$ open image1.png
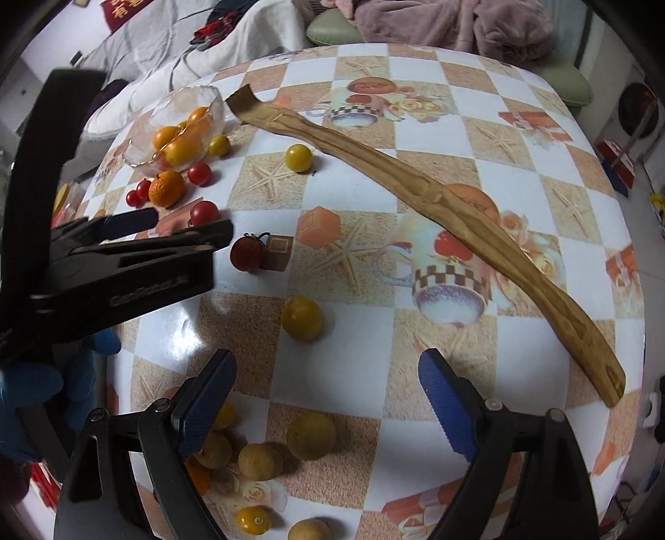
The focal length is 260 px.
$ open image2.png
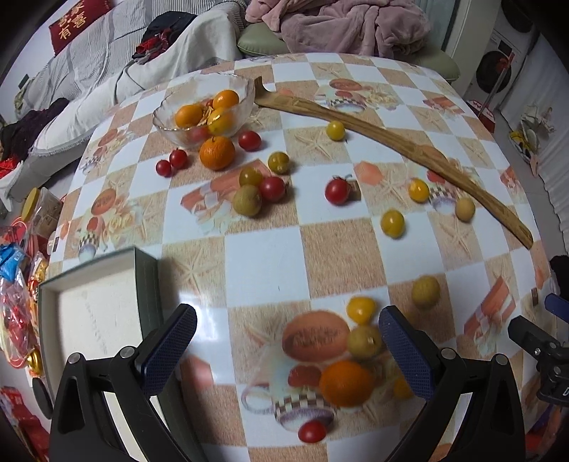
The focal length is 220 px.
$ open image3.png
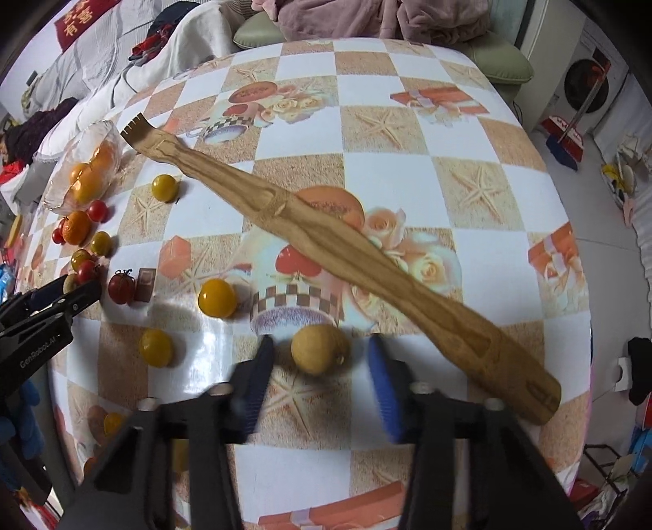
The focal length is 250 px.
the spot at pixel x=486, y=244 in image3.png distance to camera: 13.5 centimetres
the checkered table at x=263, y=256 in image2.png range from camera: 18.1 centimetres
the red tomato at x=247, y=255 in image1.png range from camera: 15.2 centimetres
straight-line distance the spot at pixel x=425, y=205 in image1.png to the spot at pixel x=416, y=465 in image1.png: 15.9 centimetres
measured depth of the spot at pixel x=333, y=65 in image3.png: 20.3 centimetres
